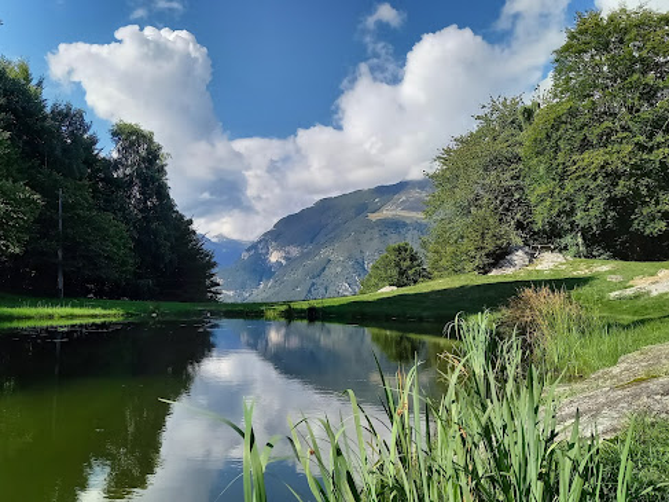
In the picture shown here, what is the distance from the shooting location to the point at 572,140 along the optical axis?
38.6 m

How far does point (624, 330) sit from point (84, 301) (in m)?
36.2

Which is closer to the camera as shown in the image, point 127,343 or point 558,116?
point 127,343

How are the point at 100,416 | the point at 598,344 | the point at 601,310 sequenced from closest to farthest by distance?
the point at 100,416 < the point at 598,344 < the point at 601,310

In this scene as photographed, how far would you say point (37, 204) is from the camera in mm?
34591

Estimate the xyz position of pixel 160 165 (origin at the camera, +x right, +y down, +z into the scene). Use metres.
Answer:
(-19.26, -9.38, 56.49)

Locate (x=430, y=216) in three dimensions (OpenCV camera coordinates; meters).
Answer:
(10.25, -3.66, 55.30)

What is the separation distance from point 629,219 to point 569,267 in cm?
911

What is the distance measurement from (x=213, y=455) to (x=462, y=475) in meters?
5.03

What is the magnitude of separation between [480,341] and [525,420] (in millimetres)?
931

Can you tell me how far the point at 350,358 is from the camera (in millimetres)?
16888

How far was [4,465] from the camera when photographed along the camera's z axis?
6321 millimetres

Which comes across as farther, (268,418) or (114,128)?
(114,128)

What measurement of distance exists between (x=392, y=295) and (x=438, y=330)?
15945mm

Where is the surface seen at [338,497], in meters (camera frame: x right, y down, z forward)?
(0.02, 1.27, 2.66)

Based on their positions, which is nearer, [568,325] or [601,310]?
[568,325]

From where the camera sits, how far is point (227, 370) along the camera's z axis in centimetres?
1446

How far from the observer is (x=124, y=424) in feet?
27.4

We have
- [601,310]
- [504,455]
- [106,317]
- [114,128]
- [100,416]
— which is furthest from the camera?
[114,128]

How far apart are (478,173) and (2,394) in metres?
46.2

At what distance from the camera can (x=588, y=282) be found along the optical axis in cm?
2851

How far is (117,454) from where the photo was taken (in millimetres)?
6844

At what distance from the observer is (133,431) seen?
8011mm
